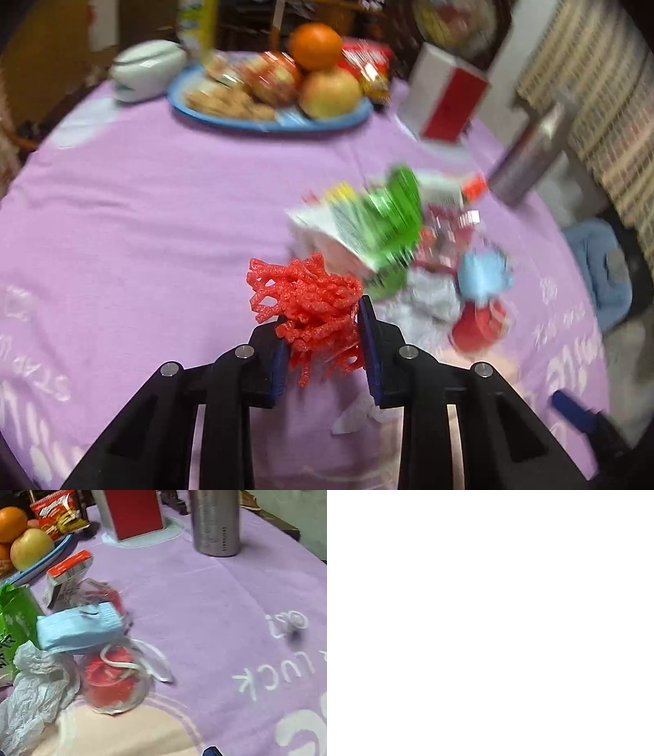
> What is the depth value of the green carton at <3, 639>?
Approximately 17.9 cm
> What is the depth value of the blue face mask at <80, 628>?
Approximately 16.7 cm
> What is the depth value of the spot at <257, 681>?
Approximately 19.0 cm
> What is the depth value of the spot at <226, 526>?
Approximately 31.1 cm
> What is the depth value of the spot at <218, 536>?
Approximately 32.1 cm
> What is the depth value of the spot at <310, 672>?
Approximately 19.2 cm
